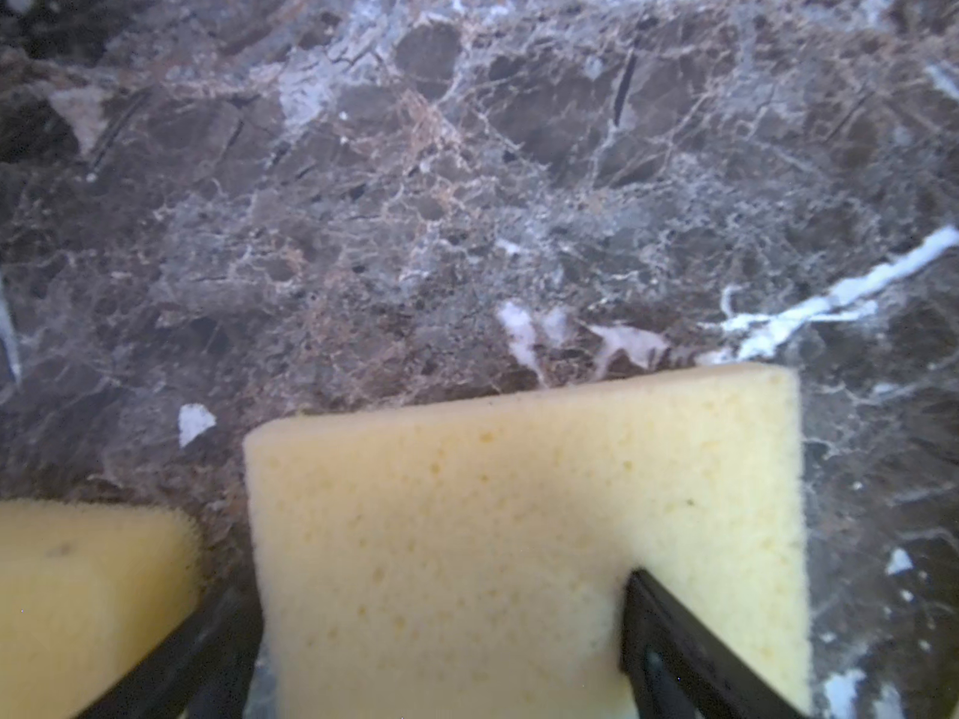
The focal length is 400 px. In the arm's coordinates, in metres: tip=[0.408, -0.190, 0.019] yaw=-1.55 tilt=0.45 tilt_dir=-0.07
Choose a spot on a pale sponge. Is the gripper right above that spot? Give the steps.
Pale sponge: at (524, 511)
Going straight down, the gripper lands at: (439, 586)
Error right in the image ≈ 0.016 m
Error up in the image ≈ 0.022 m
Image right, in the arm's axes = (cos(yaw), sin(yaw)) = (cos(-1.55), sin(-1.55)) = (0.021, -1.000)
Image up, in the arm's axes = (-sin(yaw), cos(yaw)) = (1.000, 0.021)
Move = error right × image right + error up × image up = 0.016 × (0.021, -1.000) + 0.022 × (1.000, 0.021) = (0.022, -0.016) m
New position = tip + move = (0.408, -0.190) + (0.022, -0.016) = (0.430, -0.206) m
Distance to move = √(0.022² + (-0.016)²) = 0.027 m
Lined up (within 0.02 m)? 0.027 ≥ 0.02, so no
